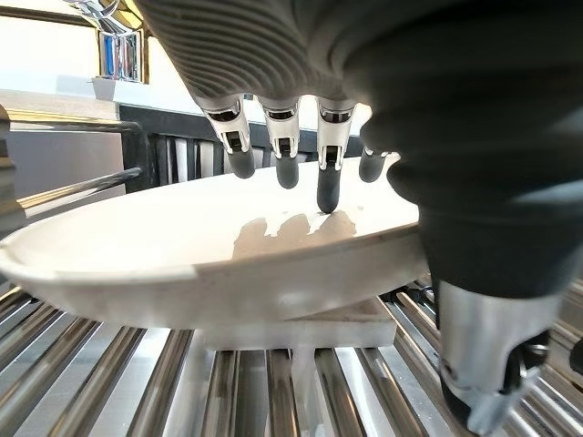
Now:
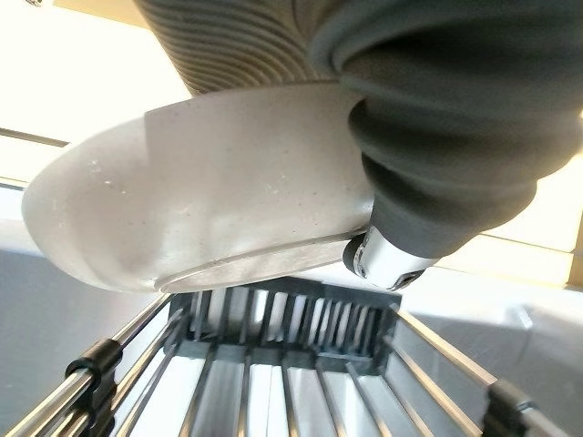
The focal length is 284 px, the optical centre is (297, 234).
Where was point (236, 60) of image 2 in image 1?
moved
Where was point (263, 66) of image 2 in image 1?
moved
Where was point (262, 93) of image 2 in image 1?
moved
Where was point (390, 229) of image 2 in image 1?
moved
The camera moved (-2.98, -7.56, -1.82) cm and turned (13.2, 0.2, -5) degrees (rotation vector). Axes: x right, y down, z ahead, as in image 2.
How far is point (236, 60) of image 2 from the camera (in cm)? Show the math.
In image 1: it moved, so can't triangulate
Depth by eye ≈ 7.0 cm
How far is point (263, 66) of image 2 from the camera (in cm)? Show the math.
In image 1: it moved, so can't triangulate
Depth by eye ≈ 7.0 cm
